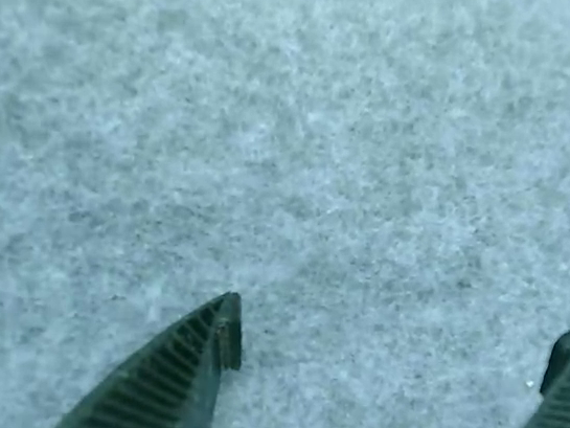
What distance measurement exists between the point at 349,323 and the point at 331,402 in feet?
0.068

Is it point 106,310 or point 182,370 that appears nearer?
point 182,370

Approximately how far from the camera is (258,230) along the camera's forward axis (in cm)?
12.2

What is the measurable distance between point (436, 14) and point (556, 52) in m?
0.039

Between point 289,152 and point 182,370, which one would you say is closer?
point 182,370

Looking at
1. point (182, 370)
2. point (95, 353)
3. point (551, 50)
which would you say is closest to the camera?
point (182, 370)

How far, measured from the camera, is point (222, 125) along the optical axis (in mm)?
122

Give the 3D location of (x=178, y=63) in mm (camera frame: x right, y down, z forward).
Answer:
(-27, -38, 120)

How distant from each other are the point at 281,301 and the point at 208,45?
6.9cm

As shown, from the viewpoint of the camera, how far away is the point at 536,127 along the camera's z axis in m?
0.139

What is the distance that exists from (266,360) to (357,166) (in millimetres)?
56

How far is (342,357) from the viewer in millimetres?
125

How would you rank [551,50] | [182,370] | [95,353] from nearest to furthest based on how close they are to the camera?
[182,370], [95,353], [551,50]

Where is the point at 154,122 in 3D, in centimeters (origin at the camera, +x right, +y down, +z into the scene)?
(-3.3, -2.3, 11.8)

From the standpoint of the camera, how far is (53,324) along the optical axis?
11.2 centimetres

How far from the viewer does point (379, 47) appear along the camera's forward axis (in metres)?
0.131

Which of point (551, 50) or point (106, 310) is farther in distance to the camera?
point (551, 50)

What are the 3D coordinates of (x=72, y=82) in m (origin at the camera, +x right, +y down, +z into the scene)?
(-0.052, -0.032, 0.115)

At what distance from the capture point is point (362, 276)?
127mm

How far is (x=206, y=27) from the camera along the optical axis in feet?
0.401

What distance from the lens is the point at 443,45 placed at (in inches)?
5.31

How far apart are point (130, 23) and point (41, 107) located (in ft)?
0.099

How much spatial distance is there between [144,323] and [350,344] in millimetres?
53
